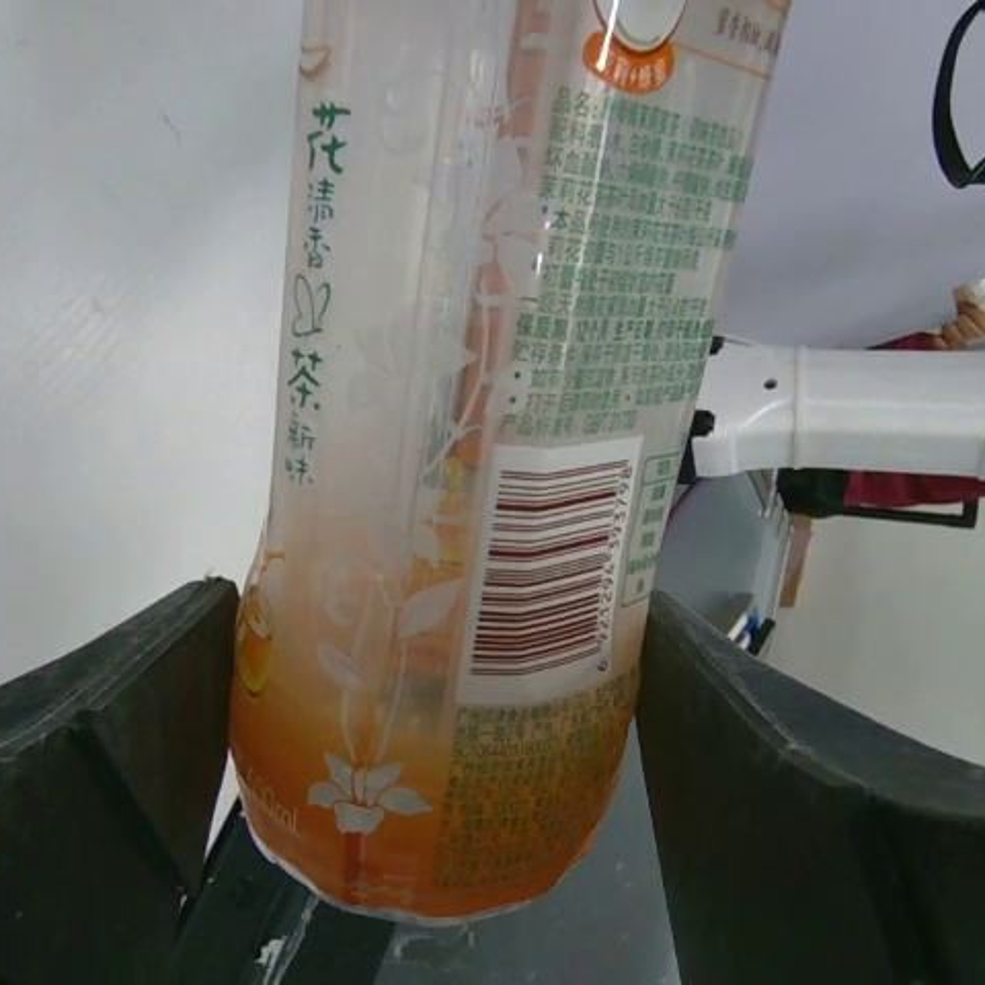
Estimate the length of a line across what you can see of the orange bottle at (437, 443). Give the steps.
Actual span ~ 5.1 cm
Endpoints: (275, 426), (675, 469)
Span in the image = sqrt((675 - 275)**2 + (469 - 426)**2) = 402 px
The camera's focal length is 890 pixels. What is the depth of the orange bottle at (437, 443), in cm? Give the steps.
Depth = focal length * actual span / span in the image = 890 * 5.1 / 402 = 11.3 cm
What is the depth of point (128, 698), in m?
0.099
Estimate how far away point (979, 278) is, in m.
0.732
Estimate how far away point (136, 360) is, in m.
0.375
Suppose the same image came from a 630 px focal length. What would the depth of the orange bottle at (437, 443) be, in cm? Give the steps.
Depth = focal length * actual span / span in the image = 630 * 5.1 / 402 = 8.0 cm
